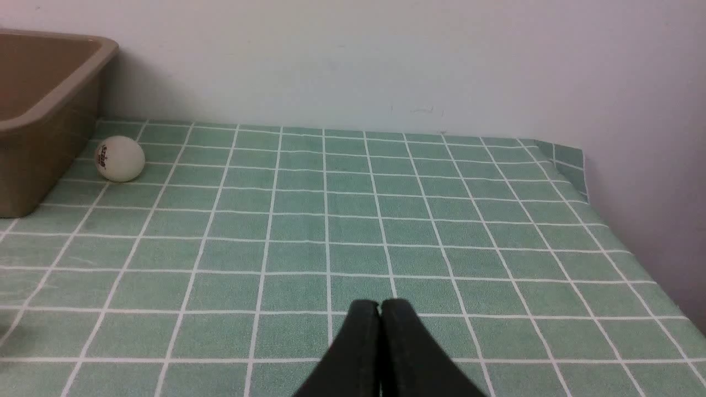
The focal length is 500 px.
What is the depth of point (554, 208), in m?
0.50
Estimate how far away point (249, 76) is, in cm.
55.2
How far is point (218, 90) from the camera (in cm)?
55.7
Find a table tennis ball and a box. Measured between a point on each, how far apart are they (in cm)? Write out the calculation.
Table tennis ball: at (119, 159), depth: about 43.4 cm
Box: at (49, 115), depth: about 35.9 cm
Difference across the image: about 2.8 cm
Depth difference = 43.4 - 35.9 = 7.5 cm
Straight-line distance = sqrt(difference across the image^2 + depth difference^2) = sqrt(2.8^2 + 7.5^2) = 8.0 cm
